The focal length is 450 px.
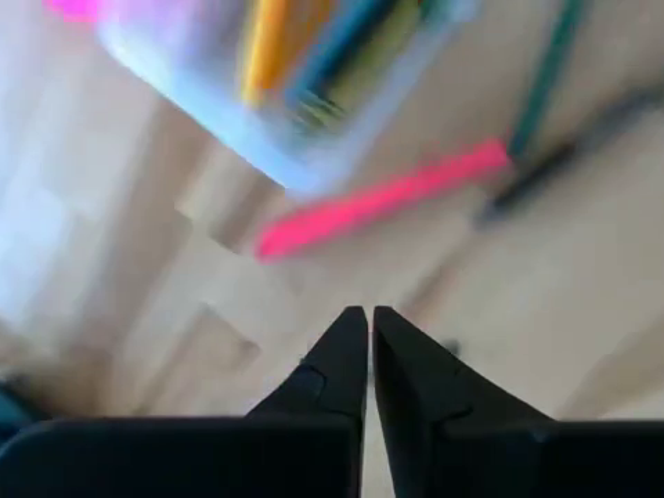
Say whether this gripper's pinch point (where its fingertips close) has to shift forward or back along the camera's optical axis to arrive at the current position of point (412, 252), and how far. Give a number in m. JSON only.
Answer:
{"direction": "forward", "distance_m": 0.113}

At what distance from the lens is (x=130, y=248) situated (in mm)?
267

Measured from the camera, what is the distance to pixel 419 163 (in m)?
0.21

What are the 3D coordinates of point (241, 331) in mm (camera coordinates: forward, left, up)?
(262, 53, -48)

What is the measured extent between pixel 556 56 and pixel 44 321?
0.34 meters

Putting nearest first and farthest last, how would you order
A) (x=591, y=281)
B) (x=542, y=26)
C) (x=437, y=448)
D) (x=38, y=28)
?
(x=437, y=448) < (x=542, y=26) < (x=591, y=281) < (x=38, y=28)

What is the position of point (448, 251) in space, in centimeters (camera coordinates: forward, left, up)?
(21.8, -5.7, -0.1)

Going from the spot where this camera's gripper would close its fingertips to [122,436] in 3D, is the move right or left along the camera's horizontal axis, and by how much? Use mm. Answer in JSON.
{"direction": "left", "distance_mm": 27}

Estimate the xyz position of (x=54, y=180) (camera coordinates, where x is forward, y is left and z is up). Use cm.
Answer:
(26.9, 16.8, 4.1)

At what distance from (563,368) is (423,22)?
0.17 m

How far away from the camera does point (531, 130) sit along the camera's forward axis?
0.633 ft

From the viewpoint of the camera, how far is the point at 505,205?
7.96 inches

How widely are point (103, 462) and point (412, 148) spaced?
0.19 meters

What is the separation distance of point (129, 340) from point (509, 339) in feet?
0.75

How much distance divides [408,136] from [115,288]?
0.658 ft

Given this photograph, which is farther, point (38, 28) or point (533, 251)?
point (38, 28)

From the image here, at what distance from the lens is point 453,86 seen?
197 millimetres

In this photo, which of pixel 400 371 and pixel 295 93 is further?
pixel 295 93

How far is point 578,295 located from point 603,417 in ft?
0.22

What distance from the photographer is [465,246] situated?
0.21 meters

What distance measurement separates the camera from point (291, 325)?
25.2 centimetres

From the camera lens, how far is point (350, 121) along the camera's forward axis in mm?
212

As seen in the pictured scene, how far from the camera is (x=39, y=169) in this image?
270 millimetres

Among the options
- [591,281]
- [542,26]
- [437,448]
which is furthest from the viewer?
[591,281]

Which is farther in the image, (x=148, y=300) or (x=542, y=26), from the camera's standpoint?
(x=148, y=300)

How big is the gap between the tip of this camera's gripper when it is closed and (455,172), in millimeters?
120

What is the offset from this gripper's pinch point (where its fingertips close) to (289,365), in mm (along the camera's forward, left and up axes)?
(151, 35, -48)
